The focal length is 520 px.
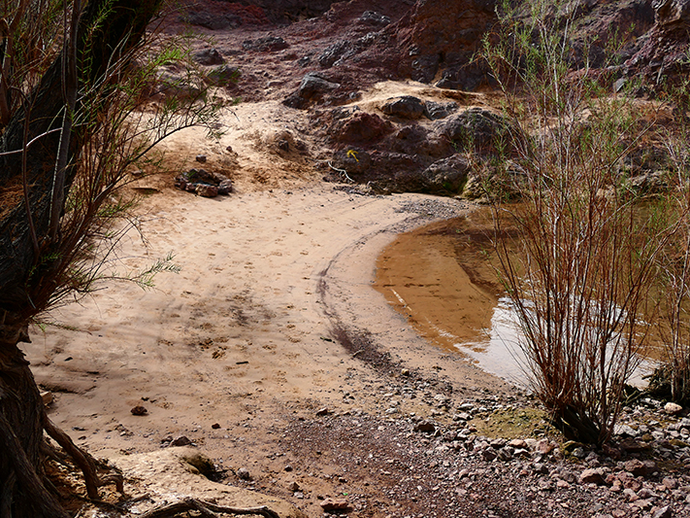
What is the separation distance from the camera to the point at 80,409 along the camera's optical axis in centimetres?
394

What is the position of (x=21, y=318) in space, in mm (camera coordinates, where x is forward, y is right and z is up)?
(2084, -1295, -237)

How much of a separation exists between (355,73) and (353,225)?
9231 mm

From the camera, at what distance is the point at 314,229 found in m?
11.2

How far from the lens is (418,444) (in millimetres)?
3745

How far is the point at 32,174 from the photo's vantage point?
83.0 inches

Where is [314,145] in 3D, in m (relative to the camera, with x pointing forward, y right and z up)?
(16.58, -0.96, 3.63)

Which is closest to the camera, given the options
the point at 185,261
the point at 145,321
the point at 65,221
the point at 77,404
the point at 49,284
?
the point at 49,284

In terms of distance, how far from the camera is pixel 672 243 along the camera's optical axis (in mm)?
4164

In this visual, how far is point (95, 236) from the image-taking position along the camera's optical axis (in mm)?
2603

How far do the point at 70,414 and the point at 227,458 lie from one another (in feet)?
4.35

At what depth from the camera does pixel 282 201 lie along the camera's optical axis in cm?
1265

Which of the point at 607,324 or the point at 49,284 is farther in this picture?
the point at 607,324

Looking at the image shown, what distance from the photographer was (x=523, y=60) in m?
9.06

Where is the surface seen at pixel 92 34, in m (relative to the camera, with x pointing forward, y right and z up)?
(2.13, -1.04, 0.92)

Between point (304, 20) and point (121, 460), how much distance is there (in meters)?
26.5

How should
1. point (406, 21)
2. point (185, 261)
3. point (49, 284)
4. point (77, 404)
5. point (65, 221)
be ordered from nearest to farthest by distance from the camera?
point (49, 284)
point (65, 221)
point (77, 404)
point (185, 261)
point (406, 21)

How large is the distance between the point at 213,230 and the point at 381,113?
9.43 meters

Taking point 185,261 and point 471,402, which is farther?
point 185,261

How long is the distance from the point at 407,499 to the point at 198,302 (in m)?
4.23

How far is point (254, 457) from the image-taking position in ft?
11.5

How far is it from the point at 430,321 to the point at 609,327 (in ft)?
13.3

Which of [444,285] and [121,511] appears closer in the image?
[121,511]
